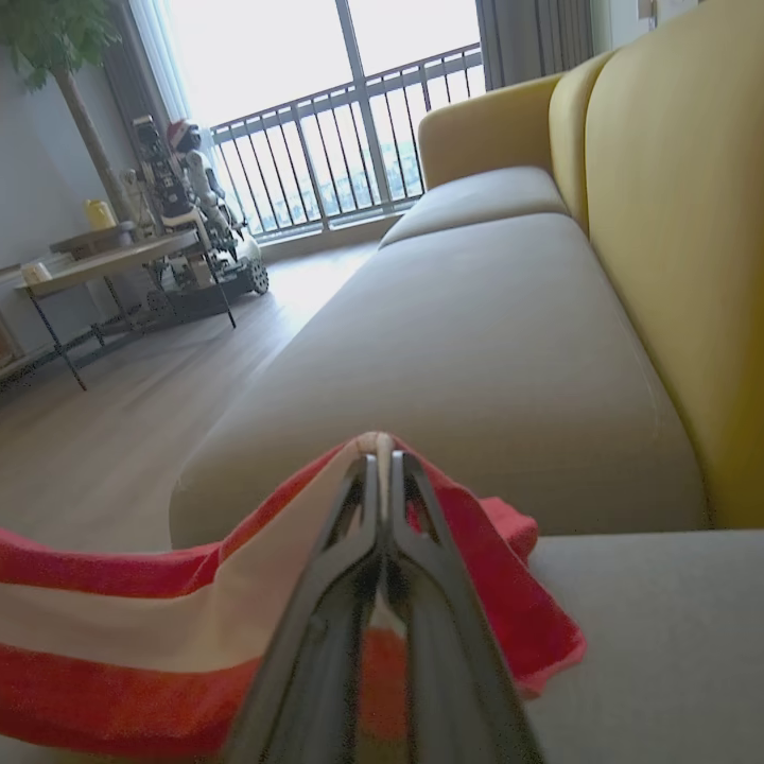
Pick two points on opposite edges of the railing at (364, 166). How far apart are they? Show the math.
True size ≈ 78.9 cm
Edge pixels: (340, 85), (378, 211)
Apparent size = √((378 − 340)² + (211 − 85)²) = 132 px
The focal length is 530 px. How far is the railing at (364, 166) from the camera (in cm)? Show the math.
Distance = focal length × true size / apparent size = 530 × 78.9 / 132 = 316.8 cm
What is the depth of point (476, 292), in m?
0.856
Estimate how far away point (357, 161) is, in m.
3.422
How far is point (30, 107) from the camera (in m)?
2.783
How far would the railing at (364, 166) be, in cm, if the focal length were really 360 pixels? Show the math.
Distance = focal length × true size / apparent size = 360 × 78.9 / 132 = 215.2 cm
